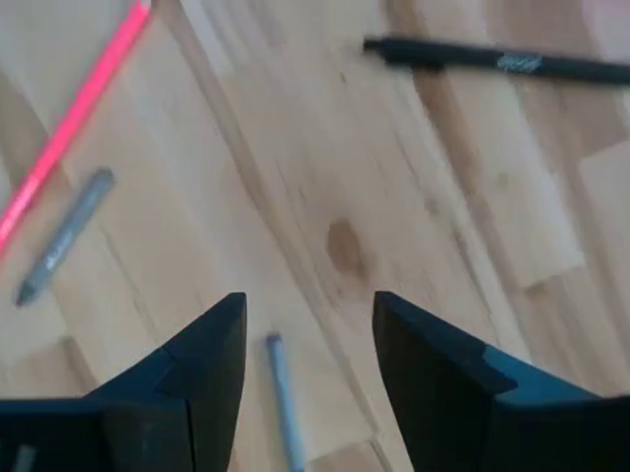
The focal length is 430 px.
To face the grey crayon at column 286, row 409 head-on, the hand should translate 0.4 cm left and 11.4 cm down.
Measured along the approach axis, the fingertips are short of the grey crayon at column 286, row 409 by 8.8 cm.
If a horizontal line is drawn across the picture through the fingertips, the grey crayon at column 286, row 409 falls below it.
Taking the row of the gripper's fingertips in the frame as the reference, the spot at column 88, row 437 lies below it.
